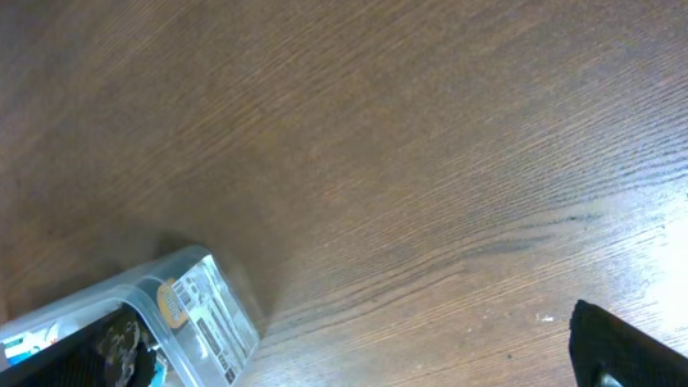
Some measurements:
[INFO] pixel (589, 5) distance to camera (mm): 246
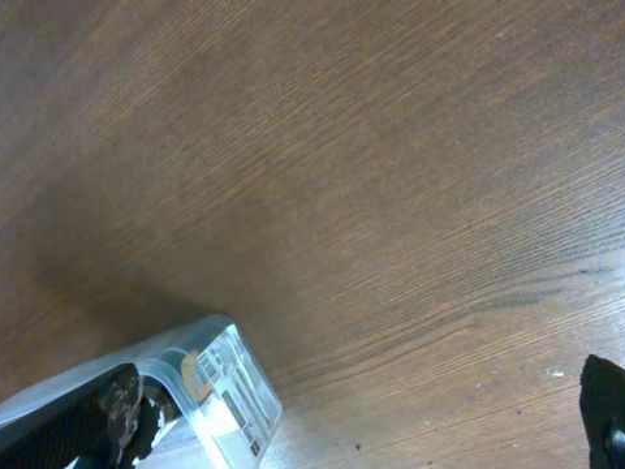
[INFO] pixel (222, 335) distance to camera (mm): 346
